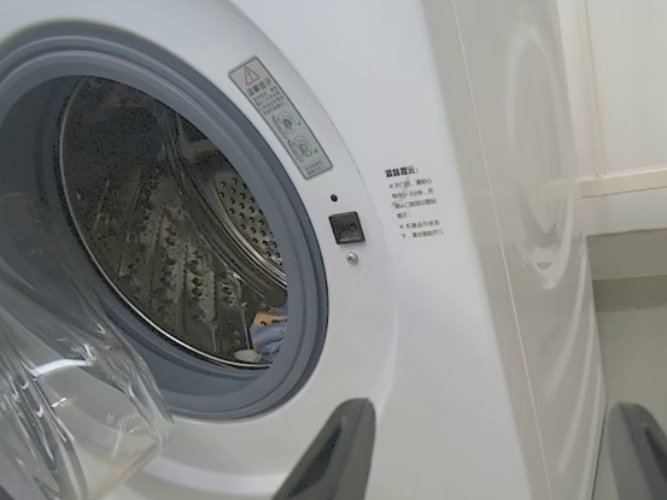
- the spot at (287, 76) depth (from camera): 38.8 cm.
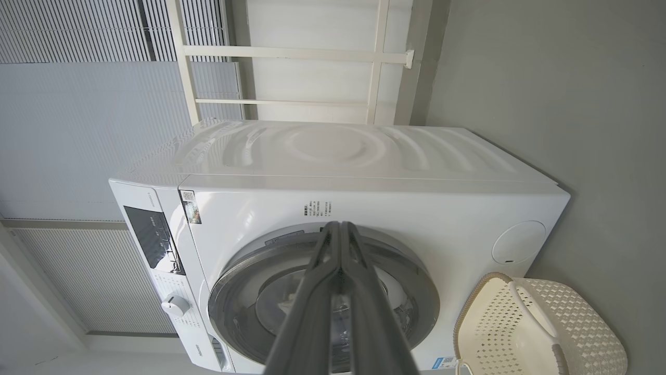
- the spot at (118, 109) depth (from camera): 114.3 cm.
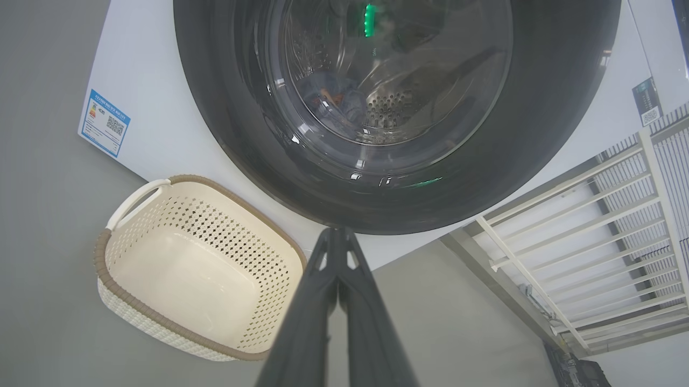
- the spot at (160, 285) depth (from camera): 42.9 cm.
